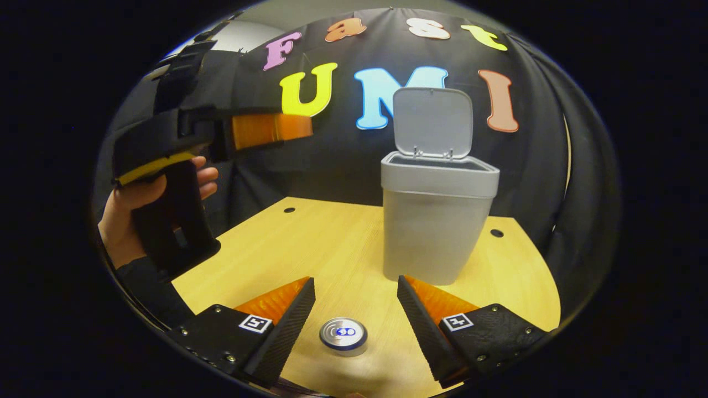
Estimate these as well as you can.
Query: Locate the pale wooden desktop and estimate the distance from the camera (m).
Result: (332, 243), 0.498 metres
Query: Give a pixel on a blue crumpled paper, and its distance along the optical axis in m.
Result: I'd need a view that shows the blue crumpled paper, and this one doesn't.
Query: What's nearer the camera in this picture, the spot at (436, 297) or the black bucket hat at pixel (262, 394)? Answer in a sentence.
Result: I can't find the black bucket hat in this picture.
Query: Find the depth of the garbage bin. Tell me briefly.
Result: 0.250 metres.
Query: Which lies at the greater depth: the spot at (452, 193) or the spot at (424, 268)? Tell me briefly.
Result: Farther: the spot at (424, 268)
